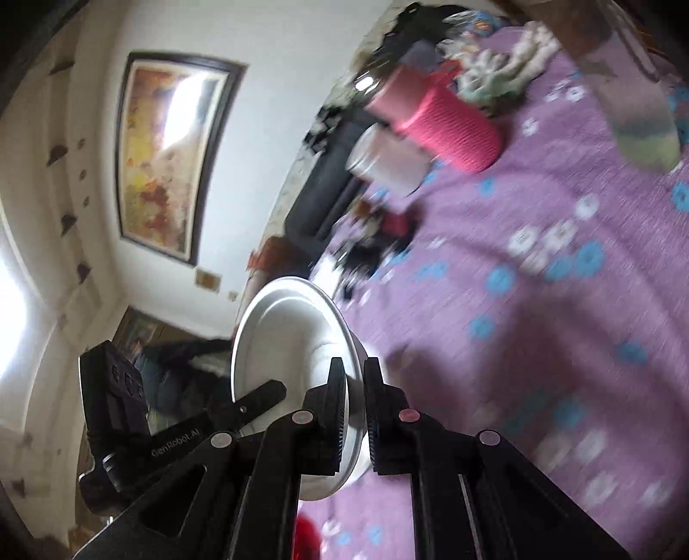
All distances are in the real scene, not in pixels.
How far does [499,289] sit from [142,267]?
3.30m

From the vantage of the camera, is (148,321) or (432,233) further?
(148,321)

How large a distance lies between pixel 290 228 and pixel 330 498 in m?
1.66

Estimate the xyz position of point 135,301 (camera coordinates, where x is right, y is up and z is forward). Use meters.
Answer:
(-3.067, -0.065, 2.836)

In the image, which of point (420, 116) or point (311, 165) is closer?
point (420, 116)

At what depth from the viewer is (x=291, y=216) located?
5.592ft

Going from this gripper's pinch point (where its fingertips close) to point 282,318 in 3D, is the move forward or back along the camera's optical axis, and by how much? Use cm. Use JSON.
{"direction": "forward", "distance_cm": 4.5}

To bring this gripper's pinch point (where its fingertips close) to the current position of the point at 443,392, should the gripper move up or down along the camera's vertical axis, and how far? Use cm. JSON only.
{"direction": "down", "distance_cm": 4.6}

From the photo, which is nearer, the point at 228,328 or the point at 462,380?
the point at 462,380

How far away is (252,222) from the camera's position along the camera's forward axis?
1929mm

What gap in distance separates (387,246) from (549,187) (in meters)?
0.23

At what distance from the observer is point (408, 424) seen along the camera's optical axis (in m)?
0.07

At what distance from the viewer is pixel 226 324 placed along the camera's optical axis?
309.3 centimetres

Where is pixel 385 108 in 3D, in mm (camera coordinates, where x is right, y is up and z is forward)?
(33, 183, 210)

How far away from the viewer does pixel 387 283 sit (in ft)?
1.23

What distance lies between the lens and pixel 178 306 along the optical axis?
283.9cm

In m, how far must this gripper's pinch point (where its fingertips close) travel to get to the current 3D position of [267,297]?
0.07

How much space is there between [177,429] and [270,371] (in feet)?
0.29

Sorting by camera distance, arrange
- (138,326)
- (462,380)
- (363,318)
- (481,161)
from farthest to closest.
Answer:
(138,326) → (363,318) → (481,161) → (462,380)

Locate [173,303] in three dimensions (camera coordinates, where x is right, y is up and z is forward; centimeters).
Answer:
(-225.3, -8.5, 281.3)

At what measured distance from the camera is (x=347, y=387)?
106mm

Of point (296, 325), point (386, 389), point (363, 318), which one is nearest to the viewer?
point (386, 389)

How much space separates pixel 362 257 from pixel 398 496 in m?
0.34

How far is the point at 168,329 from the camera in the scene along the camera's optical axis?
9.740ft

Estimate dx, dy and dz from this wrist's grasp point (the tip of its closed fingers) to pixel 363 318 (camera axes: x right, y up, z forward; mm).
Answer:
(17, 4, 275)

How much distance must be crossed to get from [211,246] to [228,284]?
0.52m

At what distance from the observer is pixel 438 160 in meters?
0.35
